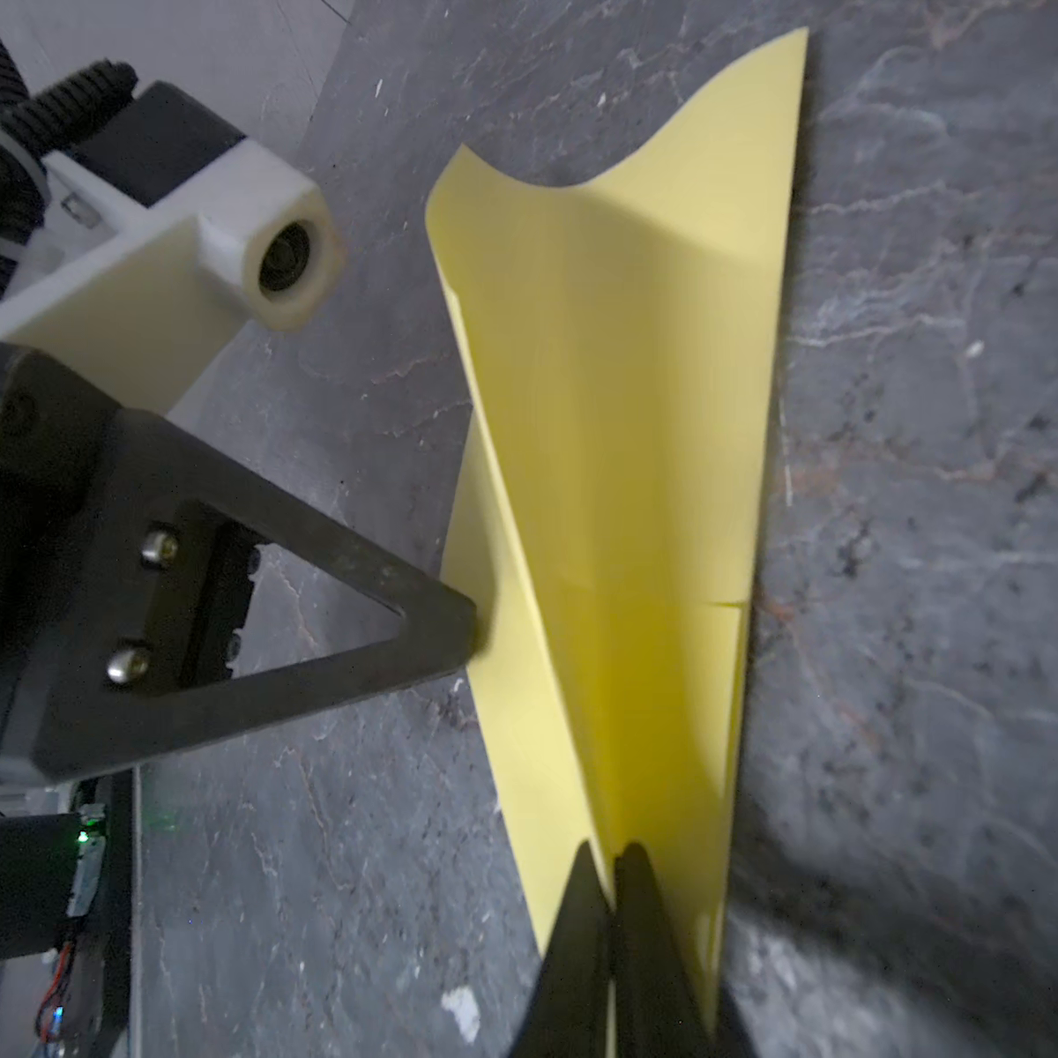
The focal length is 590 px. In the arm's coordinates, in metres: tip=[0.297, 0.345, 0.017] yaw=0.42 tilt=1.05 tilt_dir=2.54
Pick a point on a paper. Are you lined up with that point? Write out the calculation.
Paper: pixel (626, 714)
Spot straight below the gripper: (637, 865)
Error right in the image ≈ 0.001 m
Error up in the image ≈ 0.022 m
Image right, in the arm's axes = (cos(yaw), sin(yaw)) = (cos(0.42), sin(0.42)) = (0.913, 0.408)
Image up, in the arm's axes = (-sin(yaw), cos(yaw)) = (-0.408, 0.913)
Move = error right · image right + error up · image up = 0.001 · (0.913, 0.408) + 0.022 · (-0.408, 0.913) = (-0.008, 0.020) m
Target = tip + move = (0.297, 0.345) + (-0.008, 0.020) = (0.289, 0.365) m
Distance to move = √((-0.008)² + 0.020²) = 0.022 m
Lined up (within 0.02 m)? 0.022 ≥ 0.02, so no
